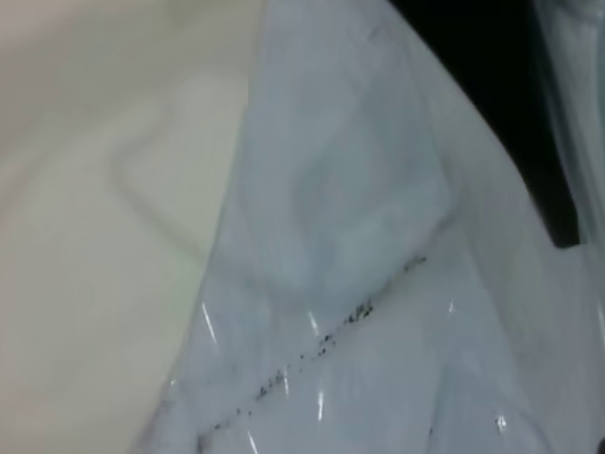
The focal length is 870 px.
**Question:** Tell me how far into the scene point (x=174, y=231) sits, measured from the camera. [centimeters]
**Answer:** It's about 32.5cm away.

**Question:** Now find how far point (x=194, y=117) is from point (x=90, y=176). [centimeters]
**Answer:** It's about 4.7cm.

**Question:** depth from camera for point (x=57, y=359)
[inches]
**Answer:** Approximately 12.6in.

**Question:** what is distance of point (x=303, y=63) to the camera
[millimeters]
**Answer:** Close to 330mm.

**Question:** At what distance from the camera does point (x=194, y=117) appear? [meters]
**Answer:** Somewhere near 0.339m.

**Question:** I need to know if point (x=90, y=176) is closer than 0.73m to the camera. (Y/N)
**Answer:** Y

